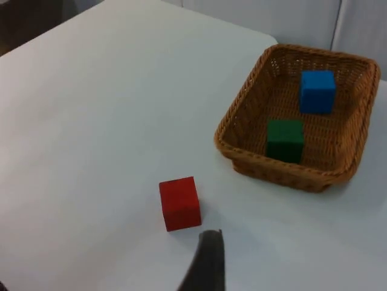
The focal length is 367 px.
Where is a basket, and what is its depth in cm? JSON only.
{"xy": [242, 129], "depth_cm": 59.1}
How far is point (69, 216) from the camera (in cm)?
53.4
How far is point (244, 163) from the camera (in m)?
0.530
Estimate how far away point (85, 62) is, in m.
0.809
